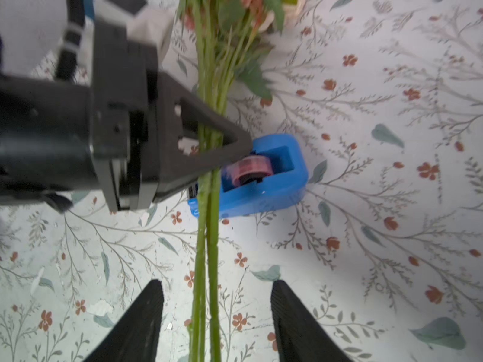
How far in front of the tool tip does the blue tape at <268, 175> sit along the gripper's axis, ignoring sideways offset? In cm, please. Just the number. 9.6
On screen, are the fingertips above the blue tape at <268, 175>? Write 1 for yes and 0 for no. 0
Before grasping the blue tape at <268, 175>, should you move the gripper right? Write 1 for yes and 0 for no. 1
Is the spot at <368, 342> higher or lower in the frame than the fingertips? lower
